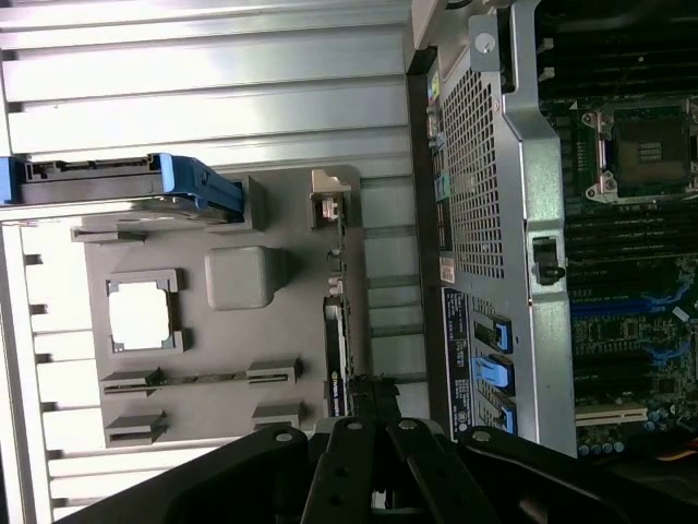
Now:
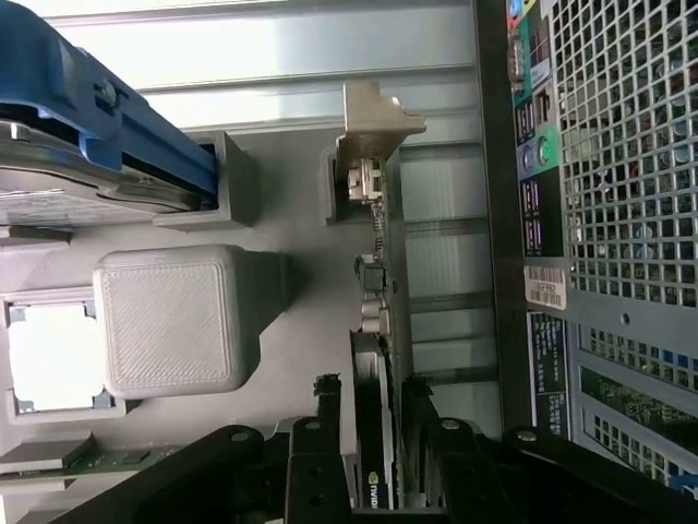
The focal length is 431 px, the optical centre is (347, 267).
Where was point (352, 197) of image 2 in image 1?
[324, 215]
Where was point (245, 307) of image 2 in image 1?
[268, 271]
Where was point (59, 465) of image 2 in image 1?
[143, 382]
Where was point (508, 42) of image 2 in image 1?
[427, 114]
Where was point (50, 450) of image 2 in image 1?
[134, 375]
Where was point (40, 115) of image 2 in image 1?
[188, 194]
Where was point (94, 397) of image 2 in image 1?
[162, 341]
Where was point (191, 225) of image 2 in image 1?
[227, 231]
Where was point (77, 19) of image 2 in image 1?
[148, 94]
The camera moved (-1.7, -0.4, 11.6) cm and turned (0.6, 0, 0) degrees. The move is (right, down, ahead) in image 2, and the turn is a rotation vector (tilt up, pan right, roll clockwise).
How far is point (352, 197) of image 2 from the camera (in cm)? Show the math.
In image 1: (324, 215)
Lens distortion: small
With the camera's turn undone = (324, 215) rotated by (-0.6, 0, 0) degrees = (324, 220)
Shift in x = 324 - 352 = -28 px
Pixels from centre = 324 - 347 = -23 px
Depth = (focal length * move right - pixels from centre * move ahead) / shift = (431 * (-1.7) - (-23) * 11.6) / (-28) = (-732.7 - (-266.8)) / (-28) = -465.9 / (-28) = 16.6 cm
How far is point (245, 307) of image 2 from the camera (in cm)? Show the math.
In image 1: (268, 271)
Lens distortion: small
With the camera's turn undone = (268, 271) rotated by (-0.6, 0, 0) degrees = (268, 276)
Shift in y = 276 - 307 = -31 px
Pixels from centre = 276 - 267 = 9 px
Depth = (focal length * move down - pixels from centre * move ahead) / shift = (431 * (-0.4) - 9 * 11.6) / (-31) = (-172.4 - 104.4) / (-31) = -276.8 / (-31) = 8.9 cm
